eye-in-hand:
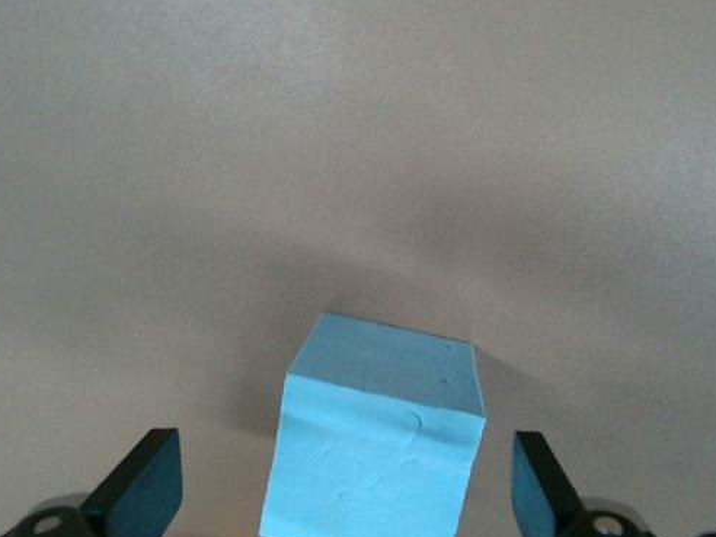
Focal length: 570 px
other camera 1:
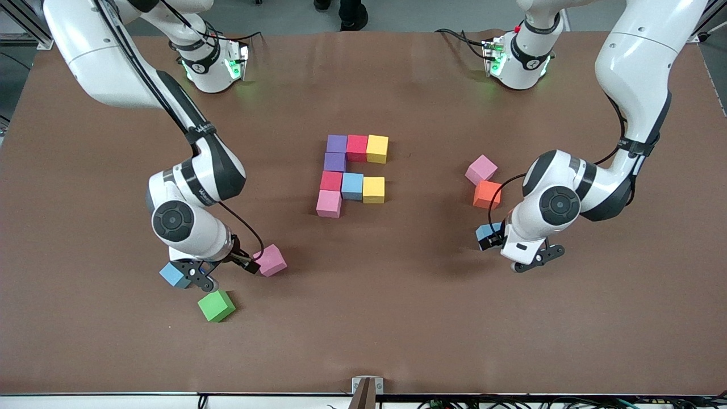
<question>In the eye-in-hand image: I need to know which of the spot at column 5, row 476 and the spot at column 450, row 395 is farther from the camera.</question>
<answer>The spot at column 5, row 476.</answer>
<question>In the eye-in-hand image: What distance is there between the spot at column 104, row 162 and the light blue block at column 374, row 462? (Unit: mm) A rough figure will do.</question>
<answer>153 mm.</answer>
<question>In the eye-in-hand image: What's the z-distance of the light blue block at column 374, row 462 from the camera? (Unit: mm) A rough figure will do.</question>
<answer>175 mm.</answer>
